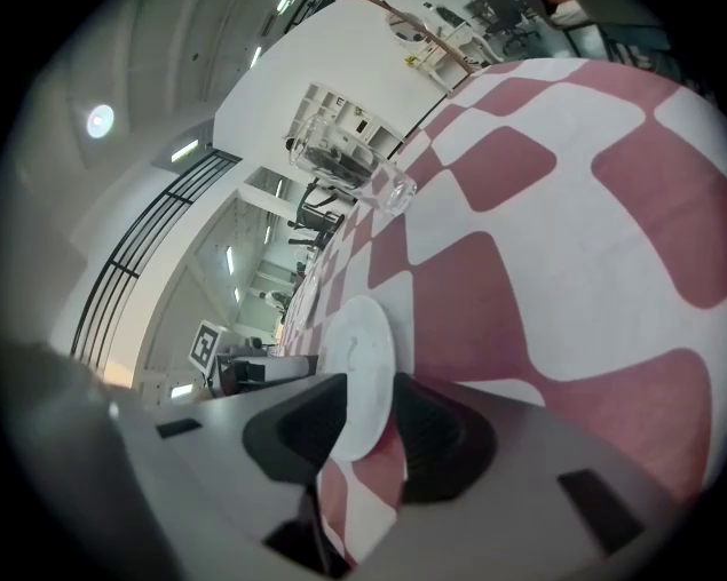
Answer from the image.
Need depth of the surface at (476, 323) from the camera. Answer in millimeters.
It's about 76 mm away.
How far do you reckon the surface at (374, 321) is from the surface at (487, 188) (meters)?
That's roughly 0.132 m.
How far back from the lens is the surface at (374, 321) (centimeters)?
It's 14.3 cm away.
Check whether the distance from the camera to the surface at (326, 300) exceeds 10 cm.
Yes
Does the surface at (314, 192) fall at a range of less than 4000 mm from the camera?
Yes
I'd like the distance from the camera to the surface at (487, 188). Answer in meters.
About 0.091 m from the camera.
